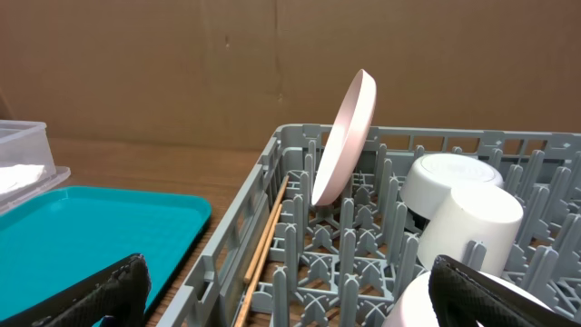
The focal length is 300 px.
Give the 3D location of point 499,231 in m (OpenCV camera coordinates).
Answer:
(0.174, 0.057, 0.239)

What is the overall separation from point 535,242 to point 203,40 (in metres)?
0.63

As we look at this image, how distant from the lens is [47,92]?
733mm

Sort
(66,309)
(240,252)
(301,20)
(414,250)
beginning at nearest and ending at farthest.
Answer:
(66,309)
(414,250)
(240,252)
(301,20)

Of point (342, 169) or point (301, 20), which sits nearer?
point (342, 169)

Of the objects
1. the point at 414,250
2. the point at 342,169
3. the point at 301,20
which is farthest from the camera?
the point at 301,20

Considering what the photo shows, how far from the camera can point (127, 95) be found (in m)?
0.68

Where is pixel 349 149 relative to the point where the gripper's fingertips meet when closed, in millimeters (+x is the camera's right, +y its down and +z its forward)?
(64, -48, 207)

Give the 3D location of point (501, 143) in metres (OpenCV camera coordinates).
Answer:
(0.325, -0.029, 0.443)

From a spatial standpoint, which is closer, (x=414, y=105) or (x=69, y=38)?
(x=414, y=105)

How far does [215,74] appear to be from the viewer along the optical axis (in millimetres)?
610

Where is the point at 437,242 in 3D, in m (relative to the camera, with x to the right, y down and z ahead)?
(0.140, 0.075, 0.274)

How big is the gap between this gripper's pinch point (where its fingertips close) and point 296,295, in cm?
21.3

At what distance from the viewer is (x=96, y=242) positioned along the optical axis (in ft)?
1.27

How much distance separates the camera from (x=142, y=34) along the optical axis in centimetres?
61.0

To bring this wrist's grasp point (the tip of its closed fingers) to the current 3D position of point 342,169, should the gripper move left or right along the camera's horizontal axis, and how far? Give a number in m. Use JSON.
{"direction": "right", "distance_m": 0.058}

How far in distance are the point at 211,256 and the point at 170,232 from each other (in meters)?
0.21

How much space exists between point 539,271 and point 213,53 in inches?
23.14

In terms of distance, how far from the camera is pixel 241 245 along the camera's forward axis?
29.0cm

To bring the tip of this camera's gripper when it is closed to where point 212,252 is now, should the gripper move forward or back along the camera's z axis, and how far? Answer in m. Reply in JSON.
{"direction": "forward", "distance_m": 0.130}

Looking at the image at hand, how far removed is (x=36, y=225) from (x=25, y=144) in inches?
6.31

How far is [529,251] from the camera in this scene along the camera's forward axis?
0.34 m

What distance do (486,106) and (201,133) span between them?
1.901ft

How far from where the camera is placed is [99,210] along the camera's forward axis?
455 mm

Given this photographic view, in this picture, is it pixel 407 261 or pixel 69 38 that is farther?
pixel 69 38

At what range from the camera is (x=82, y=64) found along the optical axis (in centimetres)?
67.3

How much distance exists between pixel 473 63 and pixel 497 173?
258 millimetres
